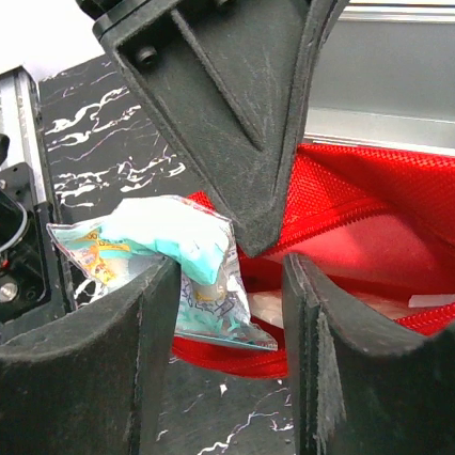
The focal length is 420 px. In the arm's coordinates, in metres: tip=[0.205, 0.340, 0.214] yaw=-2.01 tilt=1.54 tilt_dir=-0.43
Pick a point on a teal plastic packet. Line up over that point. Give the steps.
Teal plastic packet: pixel (179, 257)
Going straight down, the gripper lands at: (231, 260)
Gap right in the image ~ -0.011 m
Gap up in the image ~ -0.009 m
Image right, in the arm's axes = (cos(yaw), sin(yaw)) = (cos(-2.01), sin(-2.01)) = (-0.425, -0.905)
Image up, in the arm's axes = (-sin(yaw), cos(yaw)) = (0.905, -0.425)
Move = gap right * image right + gap up * image up = -0.011 * (-0.425, -0.905) + (-0.009) * (0.905, -0.425) = (-0.003, 0.014) m
Goal = tip + move = (0.205, 0.340) + (-0.003, 0.014) = (0.202, 0.354) m
Length of the move = sqrt((-0.003)**2 + 0.014**2) = 0.014 m
Lined up before the move (within 0.02 m)? 0.014 < 0.02, so yes
